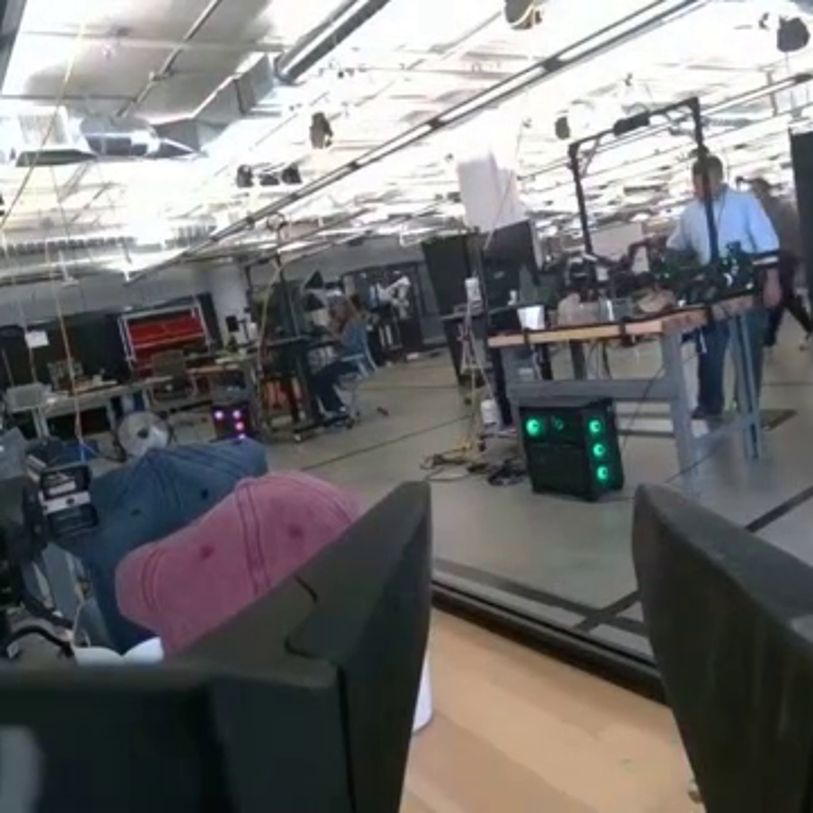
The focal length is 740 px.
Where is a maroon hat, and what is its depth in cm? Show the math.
Pixel: (199, 574)
Opposite edges: (130, 618), (334, 488)
Size in the image = √((334 - 130)² + (618 - 488)²) = 242 px
Physical size ≈ 17.1 cm
Depth = focal length × physical size / size in the image = 740 × 17.1 / 242 = 52.3 cm
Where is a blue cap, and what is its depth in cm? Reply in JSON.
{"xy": [161, 493], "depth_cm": 61.4}
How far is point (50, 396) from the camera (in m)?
4.58
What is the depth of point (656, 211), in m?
4.00
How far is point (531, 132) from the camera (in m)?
4.81
